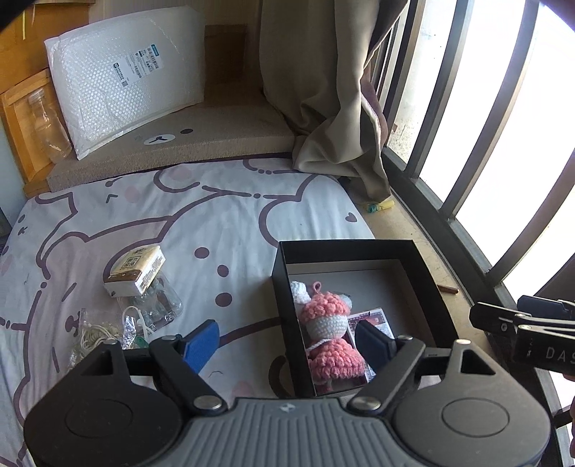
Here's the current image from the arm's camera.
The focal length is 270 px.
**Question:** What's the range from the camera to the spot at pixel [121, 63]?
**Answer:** Roughly 39.0 centimeters from the viewpoint.

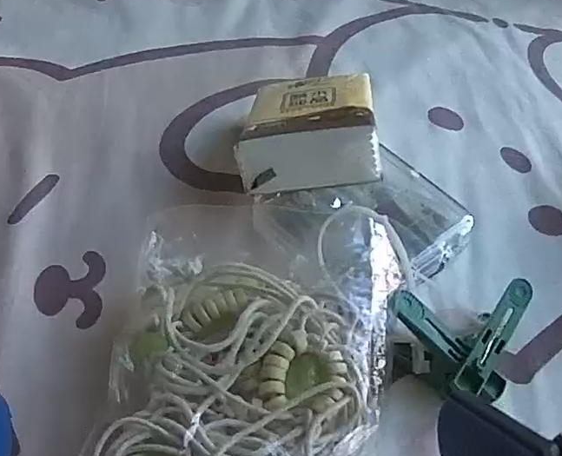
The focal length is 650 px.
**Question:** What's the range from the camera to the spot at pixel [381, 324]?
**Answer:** Roughly 20.6 centimeters from the viewpoint.

